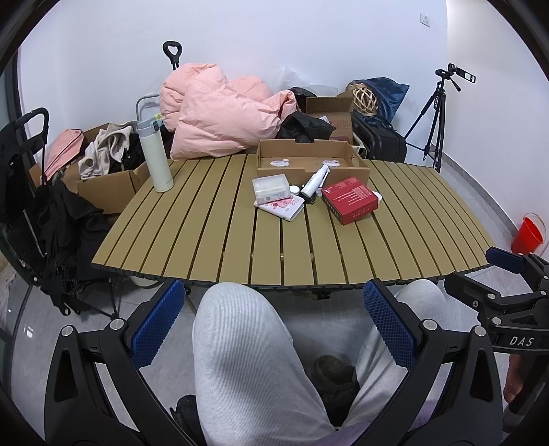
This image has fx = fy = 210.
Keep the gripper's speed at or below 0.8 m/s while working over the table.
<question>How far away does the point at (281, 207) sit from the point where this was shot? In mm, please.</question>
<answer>485 mm</answer>
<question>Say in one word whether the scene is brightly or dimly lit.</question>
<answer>Brightly</answer>
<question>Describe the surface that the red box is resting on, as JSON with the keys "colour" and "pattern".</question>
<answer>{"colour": "tan", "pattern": "dark parallel stripes"}</answer>
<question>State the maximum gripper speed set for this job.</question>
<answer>The maximum gripper speed is 0.8 m/s.</answer>
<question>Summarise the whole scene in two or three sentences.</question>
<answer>A slatted tan table stands in a white-walled room, holding a shallow cardboard tray, a red box and a few white items. Behind it are a bundled pink duvet, cardboard boxes, bags and a black tripod. Blue and black gripper parts are in the foreground, with a person's light-coloured trouser legs visible between them.</answer>
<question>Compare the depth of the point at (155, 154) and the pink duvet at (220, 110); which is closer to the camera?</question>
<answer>the point at (155, 154)</answer>
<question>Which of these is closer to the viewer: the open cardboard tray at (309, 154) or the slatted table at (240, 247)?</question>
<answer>the slatted table</answer>
